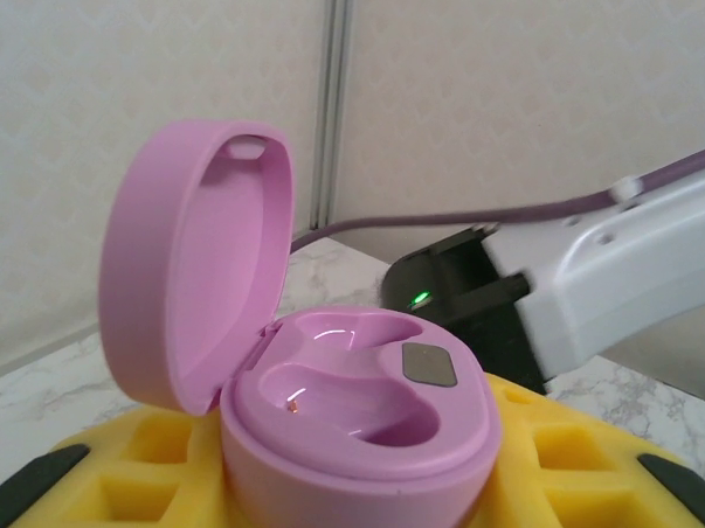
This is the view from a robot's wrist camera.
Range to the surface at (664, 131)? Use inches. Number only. 22.4
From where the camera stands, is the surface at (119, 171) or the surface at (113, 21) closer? surface at (113, 21)
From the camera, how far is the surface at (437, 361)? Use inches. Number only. 3.0
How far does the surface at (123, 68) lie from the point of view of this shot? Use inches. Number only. 20.3
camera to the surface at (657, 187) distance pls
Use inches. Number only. 7.3
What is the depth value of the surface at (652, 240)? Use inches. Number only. 6.7
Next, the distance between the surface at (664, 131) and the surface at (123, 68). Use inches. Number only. 26.1
